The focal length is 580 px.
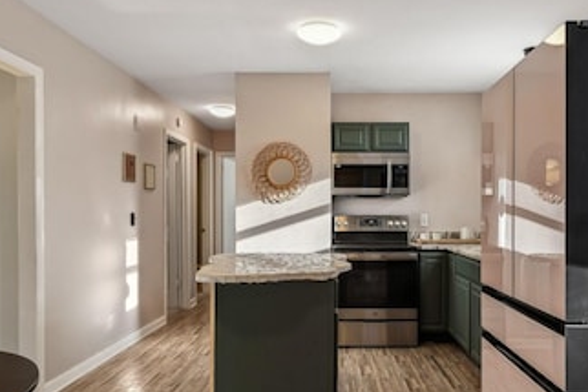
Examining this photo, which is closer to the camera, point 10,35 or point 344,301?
point 10,35

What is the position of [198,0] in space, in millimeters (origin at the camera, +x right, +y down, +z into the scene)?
(-550, -1138, 3484)

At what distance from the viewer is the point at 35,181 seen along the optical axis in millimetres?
3698

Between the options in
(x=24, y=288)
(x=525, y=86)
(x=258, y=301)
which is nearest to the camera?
(x=525, y=86)

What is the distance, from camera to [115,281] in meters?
4.96

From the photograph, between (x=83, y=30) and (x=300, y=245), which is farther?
(x=300, y=245)

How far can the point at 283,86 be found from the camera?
5280 millimetres

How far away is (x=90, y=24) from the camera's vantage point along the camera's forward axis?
397cm

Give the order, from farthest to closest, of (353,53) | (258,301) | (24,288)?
(353,53)
(24,288)
(258,301)

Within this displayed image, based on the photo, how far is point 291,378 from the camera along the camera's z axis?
297 cm

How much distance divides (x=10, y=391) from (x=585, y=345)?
1534mm

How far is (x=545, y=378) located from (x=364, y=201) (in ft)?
13.7

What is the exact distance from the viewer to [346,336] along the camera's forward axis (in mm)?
5149

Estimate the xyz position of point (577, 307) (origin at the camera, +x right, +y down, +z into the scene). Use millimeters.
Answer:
(853, 335, 1666)

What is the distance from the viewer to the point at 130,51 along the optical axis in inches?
181

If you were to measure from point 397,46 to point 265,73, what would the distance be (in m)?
1.37

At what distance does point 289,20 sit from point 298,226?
202 centimetres

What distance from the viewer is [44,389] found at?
12.4 feet

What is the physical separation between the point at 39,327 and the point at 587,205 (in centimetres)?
328

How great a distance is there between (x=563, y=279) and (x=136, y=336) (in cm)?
445

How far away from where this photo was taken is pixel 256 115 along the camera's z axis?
207 inches

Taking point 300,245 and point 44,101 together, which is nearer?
point 44,101

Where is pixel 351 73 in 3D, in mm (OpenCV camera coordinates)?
(531, -1098, 5241)
